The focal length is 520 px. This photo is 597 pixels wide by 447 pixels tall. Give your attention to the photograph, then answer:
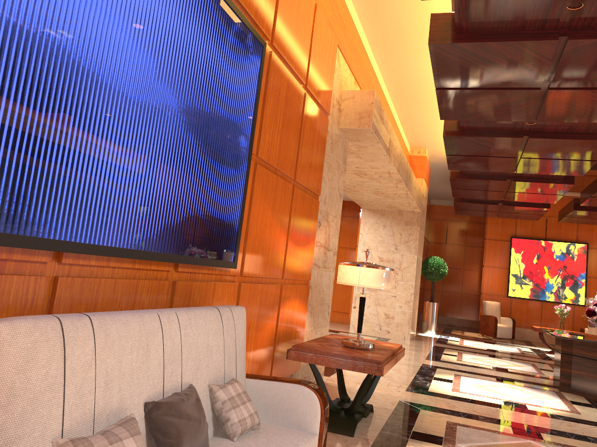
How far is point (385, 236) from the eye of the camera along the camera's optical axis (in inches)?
448

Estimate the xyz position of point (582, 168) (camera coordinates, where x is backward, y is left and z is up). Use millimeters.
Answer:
(-8129, -4463, 542)

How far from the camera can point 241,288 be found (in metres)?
3.35

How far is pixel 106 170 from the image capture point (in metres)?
1.98

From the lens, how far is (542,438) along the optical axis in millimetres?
4401

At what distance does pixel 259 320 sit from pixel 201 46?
1.98 meters

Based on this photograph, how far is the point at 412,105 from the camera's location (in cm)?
879

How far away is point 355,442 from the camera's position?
3.69 meters

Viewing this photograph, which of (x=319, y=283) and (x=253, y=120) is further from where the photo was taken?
(x=319, y=283)

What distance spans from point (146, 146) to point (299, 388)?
1.45m

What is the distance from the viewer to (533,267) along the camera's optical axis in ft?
47.9

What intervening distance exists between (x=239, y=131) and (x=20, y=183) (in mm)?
1577

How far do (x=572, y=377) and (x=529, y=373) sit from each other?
1.34 m

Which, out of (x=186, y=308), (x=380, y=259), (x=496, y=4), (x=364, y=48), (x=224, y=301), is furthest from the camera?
(x=380, y=259)

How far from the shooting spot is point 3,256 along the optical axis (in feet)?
5.34

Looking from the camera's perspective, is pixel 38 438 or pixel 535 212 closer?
pixel 38 438

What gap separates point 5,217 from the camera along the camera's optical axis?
157cm

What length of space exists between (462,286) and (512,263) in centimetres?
276

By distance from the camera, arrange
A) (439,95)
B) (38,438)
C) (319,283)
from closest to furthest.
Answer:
(38,438) → (319,283) → (439,95)

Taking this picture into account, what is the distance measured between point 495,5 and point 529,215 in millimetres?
10503

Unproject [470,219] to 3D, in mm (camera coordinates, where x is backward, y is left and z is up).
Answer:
(-17519, -5822, -552)

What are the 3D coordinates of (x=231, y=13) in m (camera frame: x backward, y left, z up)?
(-2.85, 0.37, 1.04)

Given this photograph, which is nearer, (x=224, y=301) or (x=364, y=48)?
(x=224, y=301)
